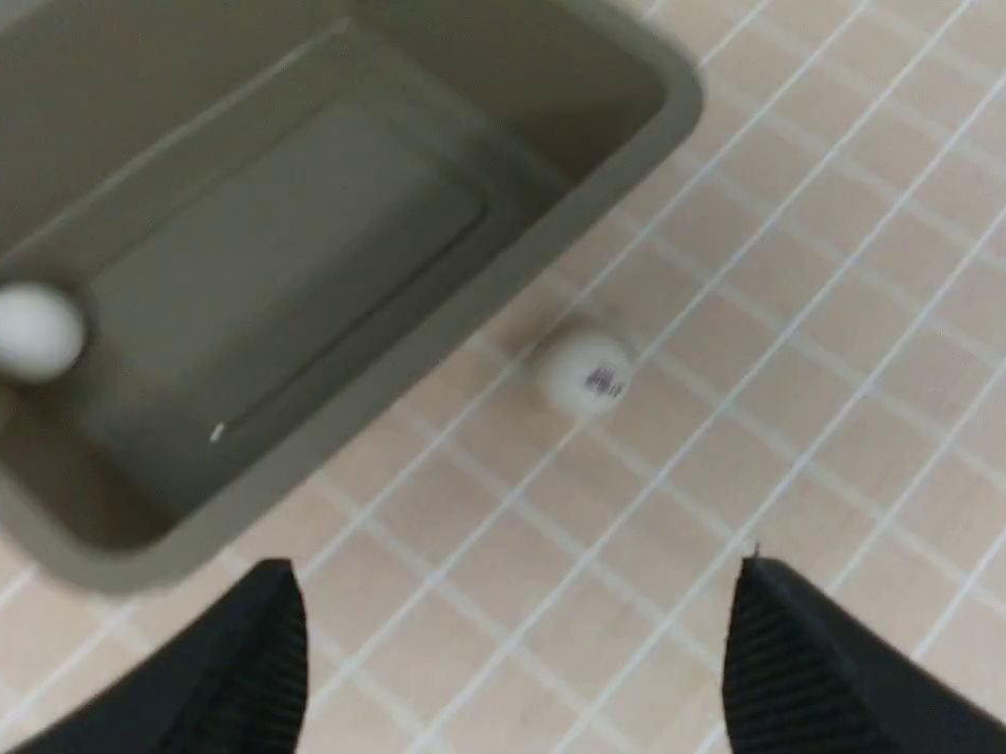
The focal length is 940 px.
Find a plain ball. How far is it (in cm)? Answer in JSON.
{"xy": [26, 333], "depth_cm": 37.7}
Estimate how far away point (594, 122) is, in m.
0.412
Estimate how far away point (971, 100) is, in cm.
50.8
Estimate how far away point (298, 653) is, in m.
0.115
